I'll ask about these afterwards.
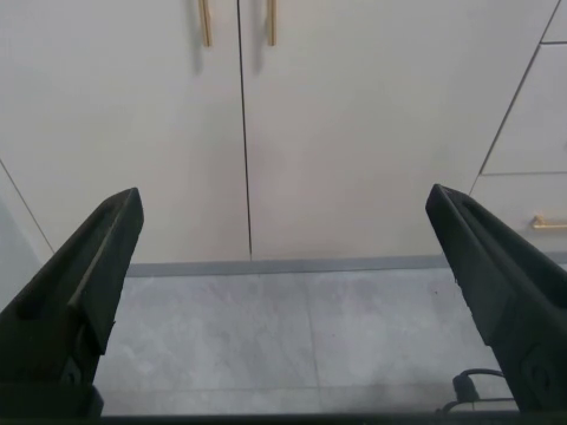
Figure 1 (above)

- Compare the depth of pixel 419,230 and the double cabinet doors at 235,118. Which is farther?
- Pixel 419,230.
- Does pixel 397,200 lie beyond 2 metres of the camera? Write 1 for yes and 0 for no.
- 0
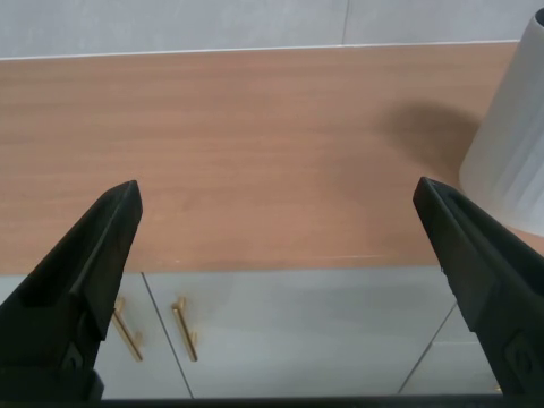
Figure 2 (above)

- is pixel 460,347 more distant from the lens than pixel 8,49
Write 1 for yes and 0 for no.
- 0
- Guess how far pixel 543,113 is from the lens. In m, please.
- Approx. 0.361 metres.
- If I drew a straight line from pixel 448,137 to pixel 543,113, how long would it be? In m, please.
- Approx. 0.227 metres.
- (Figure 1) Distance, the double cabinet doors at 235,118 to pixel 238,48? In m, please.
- Approx. 0.109 metres.
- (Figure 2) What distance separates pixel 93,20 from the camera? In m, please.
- Approx. 0.785 metres.
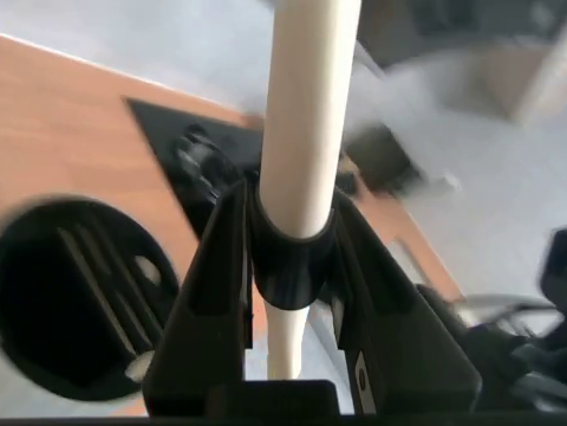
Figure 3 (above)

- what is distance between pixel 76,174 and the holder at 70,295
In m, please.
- Approx. 0.380 metres.
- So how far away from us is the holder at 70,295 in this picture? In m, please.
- Approx. 0.223 metres.
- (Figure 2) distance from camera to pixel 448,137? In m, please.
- Approx. 0.587 metres.
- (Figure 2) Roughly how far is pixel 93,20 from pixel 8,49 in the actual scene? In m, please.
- Approx. 0.222 metres.
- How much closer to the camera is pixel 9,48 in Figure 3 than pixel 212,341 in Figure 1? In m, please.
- 0.261 metres.
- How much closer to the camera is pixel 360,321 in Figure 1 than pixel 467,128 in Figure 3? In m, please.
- 1.022 metres.
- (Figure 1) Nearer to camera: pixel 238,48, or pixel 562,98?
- Pixel 238,48.
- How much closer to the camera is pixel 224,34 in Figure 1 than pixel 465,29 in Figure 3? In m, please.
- 0.362 metres.
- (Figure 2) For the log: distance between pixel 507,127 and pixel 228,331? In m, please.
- Approx. 0.434 metres.
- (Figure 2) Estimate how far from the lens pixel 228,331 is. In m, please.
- Approx. 0.535 metres.
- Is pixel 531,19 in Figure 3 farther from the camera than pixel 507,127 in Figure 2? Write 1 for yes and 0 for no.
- 1
